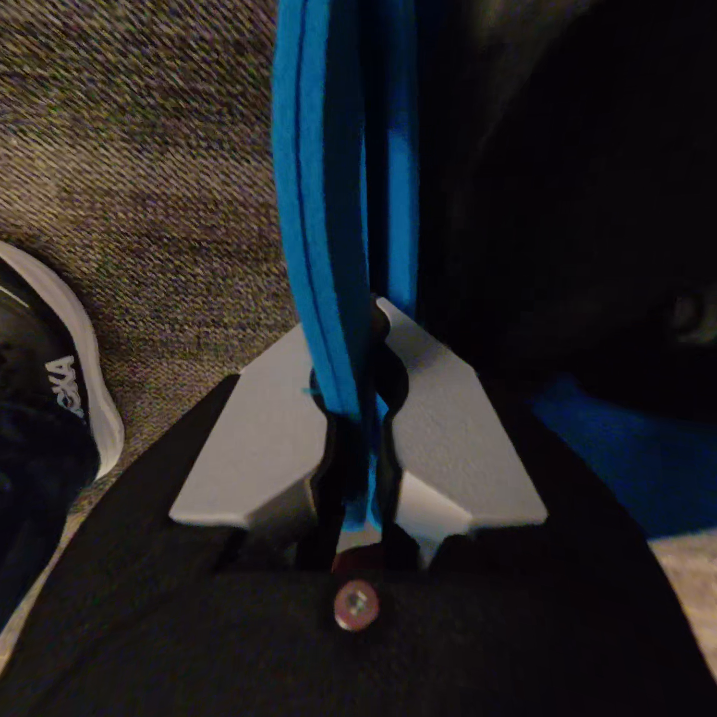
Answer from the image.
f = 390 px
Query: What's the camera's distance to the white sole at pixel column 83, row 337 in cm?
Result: 43.9 cm
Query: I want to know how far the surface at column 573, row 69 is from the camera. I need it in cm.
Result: 7.3 cm
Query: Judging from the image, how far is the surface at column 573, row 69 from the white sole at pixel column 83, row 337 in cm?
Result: 51.0 cm
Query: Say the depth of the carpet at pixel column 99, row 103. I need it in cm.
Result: 34.2 cm
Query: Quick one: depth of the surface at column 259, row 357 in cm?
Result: 10.0 cm
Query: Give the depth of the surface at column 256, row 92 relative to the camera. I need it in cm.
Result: 33.6 cm
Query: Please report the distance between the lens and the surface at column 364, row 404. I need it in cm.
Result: 9.1 cm
